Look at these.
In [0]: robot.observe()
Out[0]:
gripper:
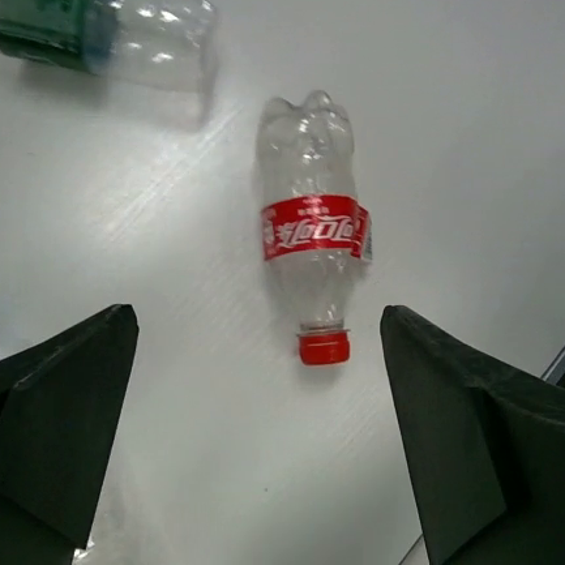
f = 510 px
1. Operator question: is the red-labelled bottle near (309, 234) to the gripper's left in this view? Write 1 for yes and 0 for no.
0
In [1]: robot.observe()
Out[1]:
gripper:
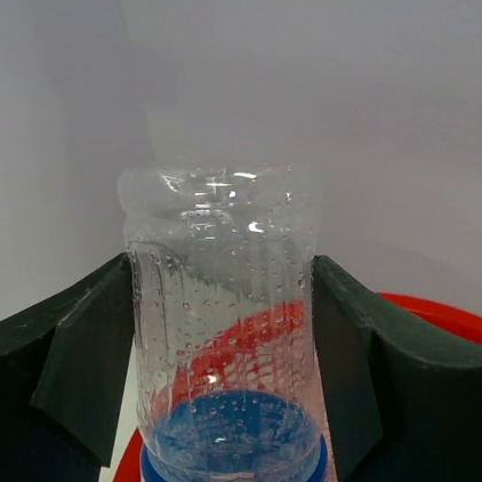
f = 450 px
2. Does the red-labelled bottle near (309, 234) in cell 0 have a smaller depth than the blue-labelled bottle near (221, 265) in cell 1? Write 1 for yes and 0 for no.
0
